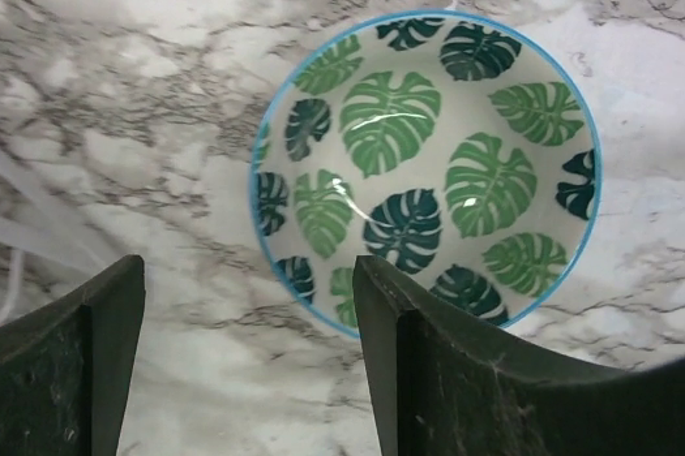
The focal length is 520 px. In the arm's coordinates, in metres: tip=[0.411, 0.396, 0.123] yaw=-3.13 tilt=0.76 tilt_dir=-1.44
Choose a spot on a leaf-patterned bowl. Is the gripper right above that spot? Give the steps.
Leaf-patterned bowl: at (428, 145)
Going straight down, the gripper lands at: (264, 236)
Offset right in the image: about 0.067 m
Offset up in the image: about 0.032 m
Image right, in the arm's axes = (cos(yaw), sin(yaw)) = (cos(-3.13), sin(-3.13)) = (-1.000, -0.012)
Image up, in the arm's axes = (-sin(yaw), cos(yaw)) = (0.012, -1.000)
Move = offset right * image right + offset up * image up = 0.067 * (-1.000, -0.012) + 0.032 * (0.012, -1.000) = (-0.067, -0.033) m
New position = tip + move = (0.411, 0.396) + (-0.067, -0.033) = (0.344, 0.363) m
Length of the move = sqrt((-0.067)^2 + (-0.033)^2) = 0.075 m
Lined up (within 0.02 m)? 0.075 >= 0.02, so no
